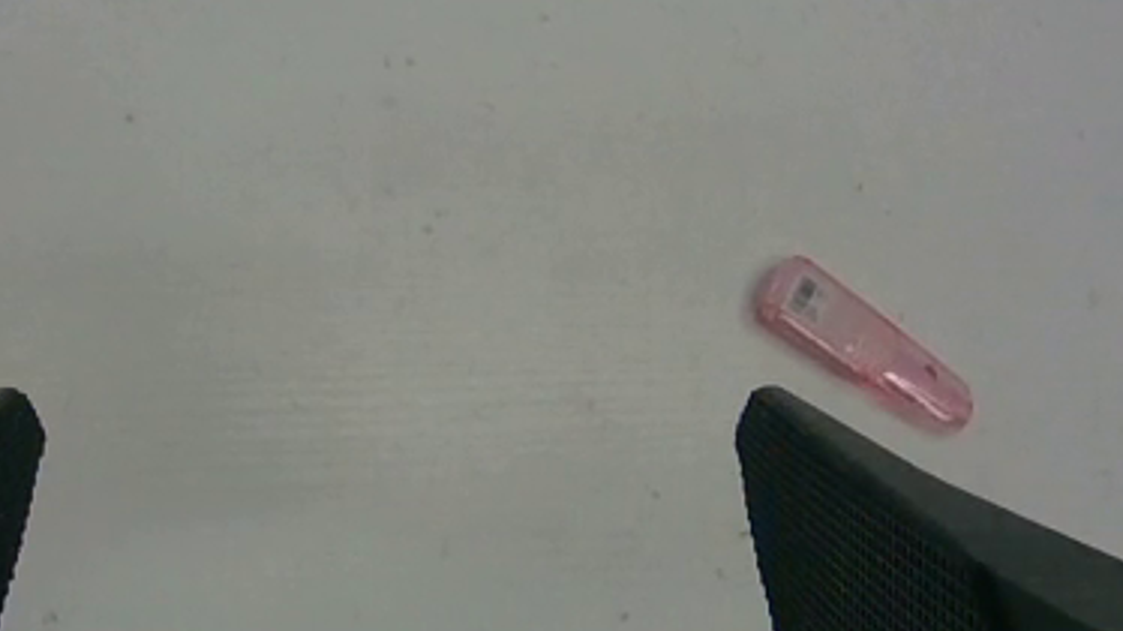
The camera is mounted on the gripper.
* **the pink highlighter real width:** 2.5 cm.
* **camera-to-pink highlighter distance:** 39.4 cm.
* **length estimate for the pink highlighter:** 8.7 cm.
